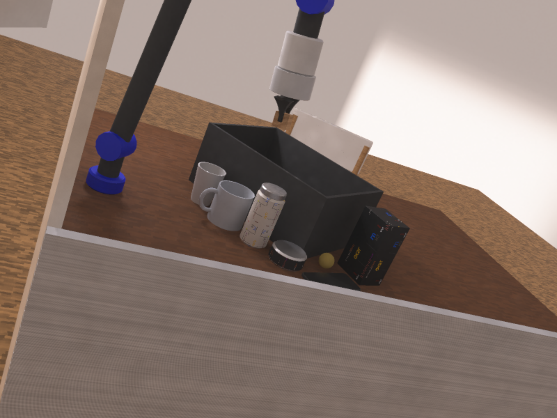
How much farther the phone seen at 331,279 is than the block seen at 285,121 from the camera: 0.6 ft.
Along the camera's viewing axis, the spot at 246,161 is 4.5 ft out.
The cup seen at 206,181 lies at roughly 4.4 ft from the camera.
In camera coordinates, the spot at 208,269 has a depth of 2.6 ft.
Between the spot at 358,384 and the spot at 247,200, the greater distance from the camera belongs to the spot at 247,200.
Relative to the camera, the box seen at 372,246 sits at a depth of 4.2 ft.
